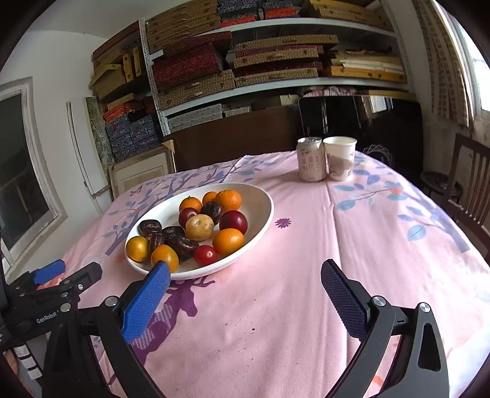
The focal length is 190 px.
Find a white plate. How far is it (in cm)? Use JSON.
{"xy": [260, 208], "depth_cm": 31.3}
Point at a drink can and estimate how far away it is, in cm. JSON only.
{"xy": [311, 159], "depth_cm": 37.1}
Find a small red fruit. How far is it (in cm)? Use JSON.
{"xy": [205, 254], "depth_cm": 21.7}
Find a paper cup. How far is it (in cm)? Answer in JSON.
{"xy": [340, 157], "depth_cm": 33.9}
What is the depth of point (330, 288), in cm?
9.5
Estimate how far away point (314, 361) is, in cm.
11.1
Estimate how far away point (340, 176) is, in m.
0.362
